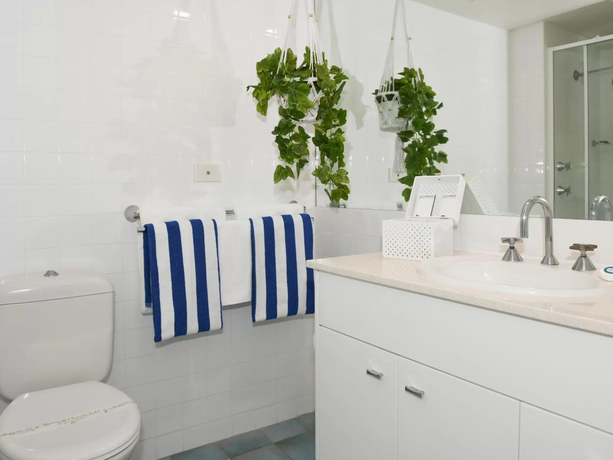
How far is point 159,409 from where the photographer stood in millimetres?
1938

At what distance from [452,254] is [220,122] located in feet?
3.56

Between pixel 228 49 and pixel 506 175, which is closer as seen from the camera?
pixel 506 175

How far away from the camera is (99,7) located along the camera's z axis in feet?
5.76

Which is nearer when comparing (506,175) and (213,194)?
(506,175)

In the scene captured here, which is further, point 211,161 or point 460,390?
point 211,161

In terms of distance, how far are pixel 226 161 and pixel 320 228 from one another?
550 mm

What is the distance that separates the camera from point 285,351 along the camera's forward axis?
2.24m

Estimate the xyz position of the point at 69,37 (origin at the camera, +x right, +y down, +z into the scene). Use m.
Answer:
(-0.84, -0.68, 1.71)

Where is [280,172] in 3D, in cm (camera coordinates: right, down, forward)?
(-11, -24, 204)

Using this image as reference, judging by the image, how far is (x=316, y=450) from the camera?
160 cm

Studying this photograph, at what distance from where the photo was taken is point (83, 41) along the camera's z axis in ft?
5.69

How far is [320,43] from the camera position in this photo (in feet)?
6.65

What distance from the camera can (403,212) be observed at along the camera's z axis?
6.25 ft

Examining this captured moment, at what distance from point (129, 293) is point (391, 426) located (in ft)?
3.66

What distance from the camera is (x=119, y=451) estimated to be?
127cm

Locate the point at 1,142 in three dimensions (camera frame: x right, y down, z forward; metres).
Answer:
(-1.02, -0.29, 1.61)

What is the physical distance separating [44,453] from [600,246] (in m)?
1.53

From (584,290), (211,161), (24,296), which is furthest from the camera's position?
(211,161)

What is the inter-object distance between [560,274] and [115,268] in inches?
59.2

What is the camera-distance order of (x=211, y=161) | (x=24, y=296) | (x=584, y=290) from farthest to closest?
(x=211, y=161), (x=24, y=296), (x=584, y=290)

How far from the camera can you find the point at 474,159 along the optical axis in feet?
5.37

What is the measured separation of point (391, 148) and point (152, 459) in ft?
5.17
